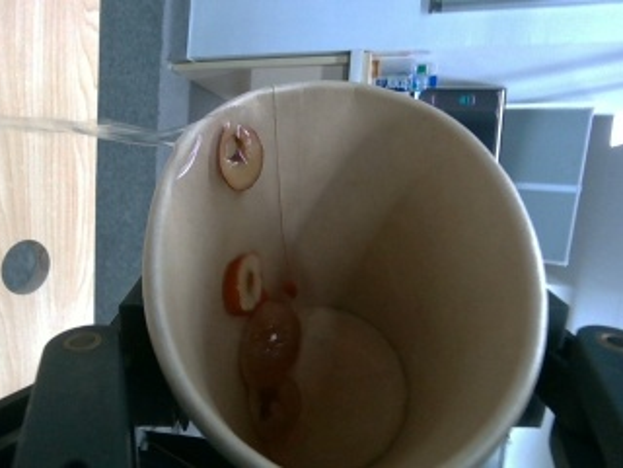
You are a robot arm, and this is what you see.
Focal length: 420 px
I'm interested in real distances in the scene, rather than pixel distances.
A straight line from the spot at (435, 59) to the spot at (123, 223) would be 1.2 m long.
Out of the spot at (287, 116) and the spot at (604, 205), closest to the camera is the spot at (287, 116).
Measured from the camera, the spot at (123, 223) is 1.4 m away.
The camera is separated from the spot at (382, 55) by 1.4 m.
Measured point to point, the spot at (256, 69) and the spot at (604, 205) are 1.9 m apart.
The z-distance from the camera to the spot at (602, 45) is 1.3 m.
